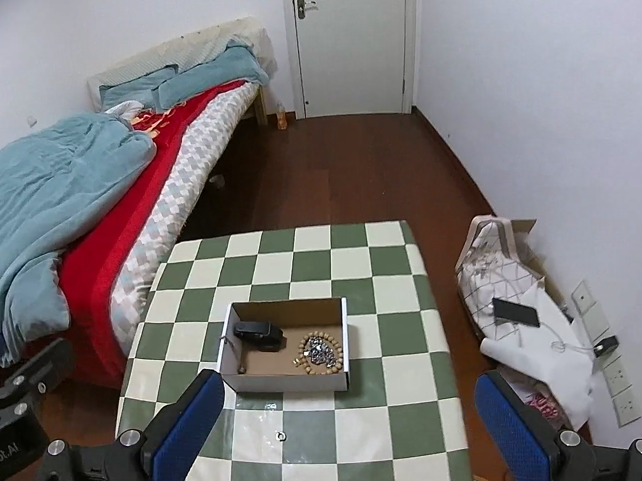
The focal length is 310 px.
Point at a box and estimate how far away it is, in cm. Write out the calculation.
Pixel: (297, 325)
Edges: (281, 301), (284, 392)
Size in the image = √((284 − 281)² + (392 − 301)²) = 91 px
Physical size ≈ 13.8 cm
Depth = focal length × physical size ÷ size in the image = 310 × 13.8 ÷ 91 = 47.0 cm
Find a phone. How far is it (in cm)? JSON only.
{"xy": [506, 309], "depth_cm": 78.6}
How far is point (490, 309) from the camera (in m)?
0.814
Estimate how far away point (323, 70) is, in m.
1.878
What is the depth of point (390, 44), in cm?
172.2
